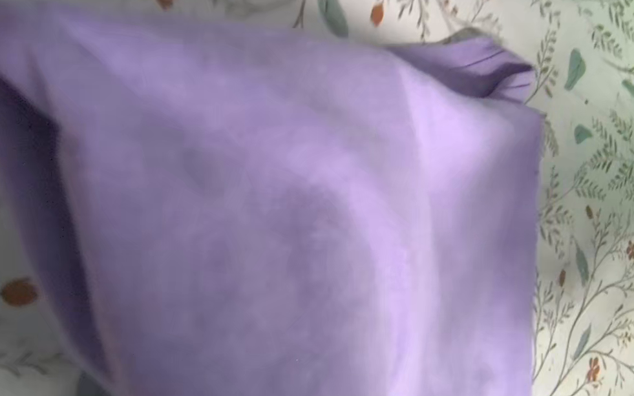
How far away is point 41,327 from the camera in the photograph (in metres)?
0.125

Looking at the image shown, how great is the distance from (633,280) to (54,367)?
0.357 meters

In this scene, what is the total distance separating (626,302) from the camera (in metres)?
0.305

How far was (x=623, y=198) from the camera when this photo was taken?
30.6 centimetres

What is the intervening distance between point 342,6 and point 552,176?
166 mm

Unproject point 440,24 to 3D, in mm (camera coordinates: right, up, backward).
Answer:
(61, 79, -213)

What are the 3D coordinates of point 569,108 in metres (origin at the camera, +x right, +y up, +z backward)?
(0.160, 0.053, -0.272)

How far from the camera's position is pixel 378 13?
193 millimetres

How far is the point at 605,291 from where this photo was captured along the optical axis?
0.291 meters

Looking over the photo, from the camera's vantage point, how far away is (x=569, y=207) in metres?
0.270

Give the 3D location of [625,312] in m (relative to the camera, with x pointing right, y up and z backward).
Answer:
(0.220, -0.076, -0.303)

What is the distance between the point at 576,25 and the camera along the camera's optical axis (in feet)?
0.916

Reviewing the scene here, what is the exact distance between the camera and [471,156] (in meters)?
0.179

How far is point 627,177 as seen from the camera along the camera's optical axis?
31.1 cm
